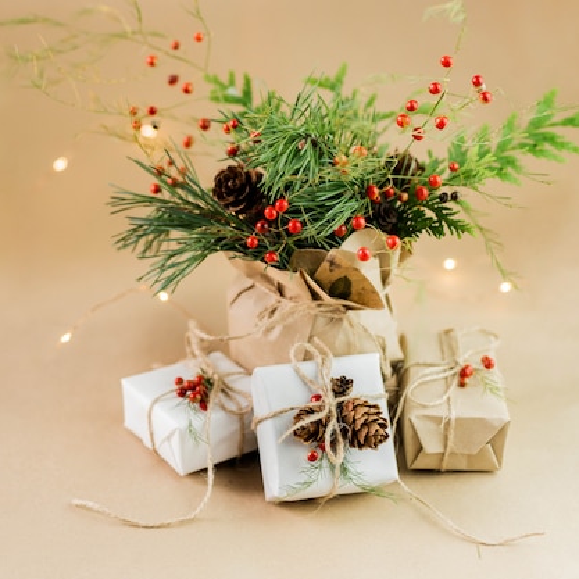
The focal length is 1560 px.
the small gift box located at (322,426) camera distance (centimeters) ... 97.2
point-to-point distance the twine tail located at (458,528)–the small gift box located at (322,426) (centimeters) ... 10.5
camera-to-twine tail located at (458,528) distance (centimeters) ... 97.0
